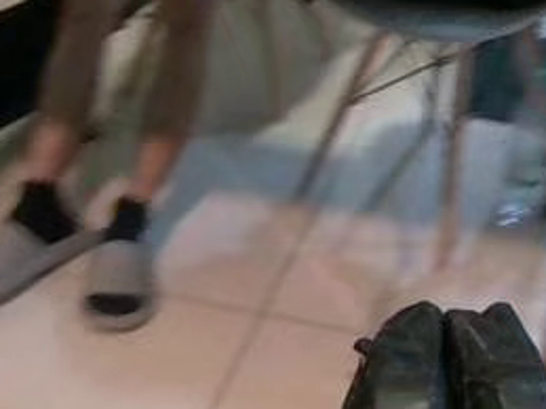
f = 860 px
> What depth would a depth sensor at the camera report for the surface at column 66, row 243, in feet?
About 4.8 ft.
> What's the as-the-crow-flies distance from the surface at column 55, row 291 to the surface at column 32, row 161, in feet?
It's about 0.7 ft.
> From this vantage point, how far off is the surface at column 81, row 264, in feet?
About 4.8 ft.
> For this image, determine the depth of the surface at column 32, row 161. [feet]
The depth is 4.8 ft.
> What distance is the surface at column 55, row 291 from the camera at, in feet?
Looks like 4.6 ft.
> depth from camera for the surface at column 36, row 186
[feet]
Its depth is about 4.7 ft.
